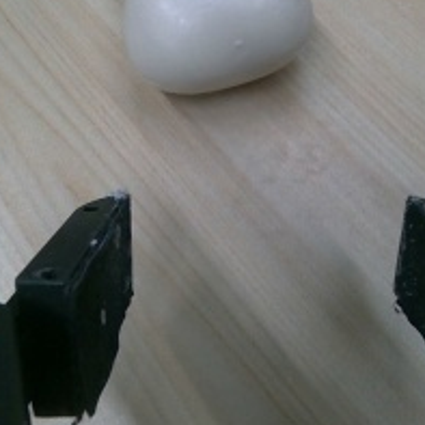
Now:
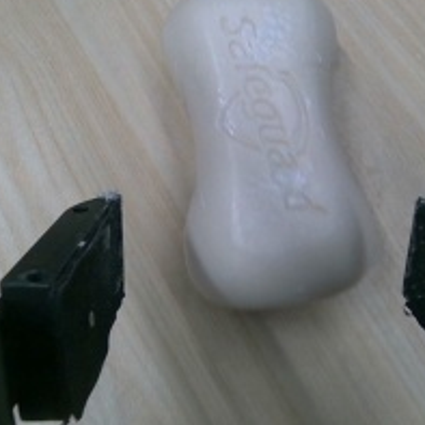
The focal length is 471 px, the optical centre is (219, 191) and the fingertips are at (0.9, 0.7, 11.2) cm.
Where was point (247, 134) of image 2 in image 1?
out of view
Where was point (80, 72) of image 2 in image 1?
out of view
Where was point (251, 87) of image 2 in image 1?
out of view
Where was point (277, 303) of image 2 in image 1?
[211, 72]
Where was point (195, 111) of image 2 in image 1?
out of view
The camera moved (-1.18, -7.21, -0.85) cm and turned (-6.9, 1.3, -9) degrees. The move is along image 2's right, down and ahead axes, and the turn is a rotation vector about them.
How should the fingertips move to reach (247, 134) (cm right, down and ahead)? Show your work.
Same point in image 1: out of view, so can't triangulate
Depth: about 11.9 cm
Right of the camera = (x - centre x) * depth / focal length = (247 - 219) * 11.9 / 471 = 0.7 cm
Down from the camera = (y - centre y) * depth / focal length = (134 - 191) * 11.9 / 471 = -1.4 cm
From the fingertips = (right, down, depth) - fingertips = (0.7, -1.4, 11.9) - (0.9, 0.7, 11.2) = (-0.2, -2.1, 0.7) cm
Is that point where the fingertips would close? maybe
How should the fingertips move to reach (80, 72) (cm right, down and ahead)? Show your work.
Same point in image 1: out of view, so can't triangulate
Depth: about 15.4 cm
Right of the camera = (x - centre x) * depth / focal length = (80 - 219) * 15.4 / 471 = -4.5 cm
Down from the camera = (y - centre y) * depth / focal length = (72 - 191) * 15.4 / 471 = -3.9 cm
From the fingertips = (right, down, depth) - fingertips = (-4.5, -3.9, 15.4) - (0.9, 0.7, 11.2) = (-5.4, -4.6, 4.2) cm
Is that point where the fingertips would close? no
